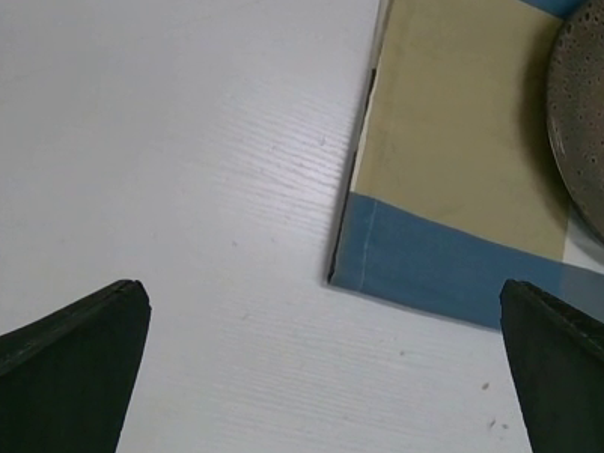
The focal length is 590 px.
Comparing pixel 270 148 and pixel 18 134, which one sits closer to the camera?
pixel 18 134

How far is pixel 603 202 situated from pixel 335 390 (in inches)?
9.96

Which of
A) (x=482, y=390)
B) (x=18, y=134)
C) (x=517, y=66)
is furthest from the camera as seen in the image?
(x=517, y=66)

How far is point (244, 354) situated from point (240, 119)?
14.7 centimetres

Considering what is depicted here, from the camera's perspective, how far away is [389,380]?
15.32 inches

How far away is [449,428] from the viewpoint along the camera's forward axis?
0.398 m

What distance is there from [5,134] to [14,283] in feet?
0.275

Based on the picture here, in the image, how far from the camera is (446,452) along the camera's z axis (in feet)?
1.297

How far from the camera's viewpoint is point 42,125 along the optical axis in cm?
34.8

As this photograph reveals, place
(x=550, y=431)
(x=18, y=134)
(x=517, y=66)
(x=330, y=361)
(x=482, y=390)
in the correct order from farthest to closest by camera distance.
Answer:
1. (x=517, y=66)
2. (x=482, y=390)
3. (x=330, y=361)
4. (x=18, y=134)
5. (x=550, y=431)

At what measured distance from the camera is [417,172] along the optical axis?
40.5 centimetres

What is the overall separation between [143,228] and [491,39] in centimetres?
28.7

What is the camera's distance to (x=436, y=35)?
0.422 meters

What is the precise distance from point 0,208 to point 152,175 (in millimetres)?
84

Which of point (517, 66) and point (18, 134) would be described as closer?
point (18, 134)

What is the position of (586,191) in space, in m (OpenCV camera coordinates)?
(0.216, -0.026, 0.432)

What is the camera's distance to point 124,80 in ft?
1.189

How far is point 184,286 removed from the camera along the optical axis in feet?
1.181

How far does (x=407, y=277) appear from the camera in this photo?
395 millimetres

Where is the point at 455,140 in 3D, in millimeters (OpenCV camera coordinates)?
(111, -62, 417)

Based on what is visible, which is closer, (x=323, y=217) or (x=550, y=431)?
(x=550, y=431)

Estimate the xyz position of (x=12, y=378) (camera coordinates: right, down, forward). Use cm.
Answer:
(-4.5, 2.4, 9.4)

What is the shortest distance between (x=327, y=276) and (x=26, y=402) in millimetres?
293
